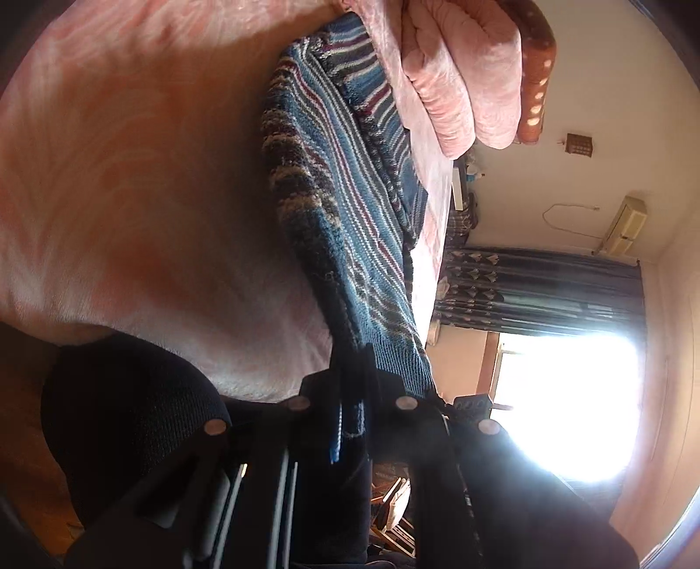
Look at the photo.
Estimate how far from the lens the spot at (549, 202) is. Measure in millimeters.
About 2073mm
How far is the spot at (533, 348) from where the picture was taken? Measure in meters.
About 2.295m
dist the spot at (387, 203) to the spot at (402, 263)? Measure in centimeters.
About 14.5cm
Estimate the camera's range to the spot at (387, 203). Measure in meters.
About 0.474m
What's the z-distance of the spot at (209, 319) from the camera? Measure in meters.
About 0.176m
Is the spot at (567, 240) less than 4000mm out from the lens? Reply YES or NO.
YES
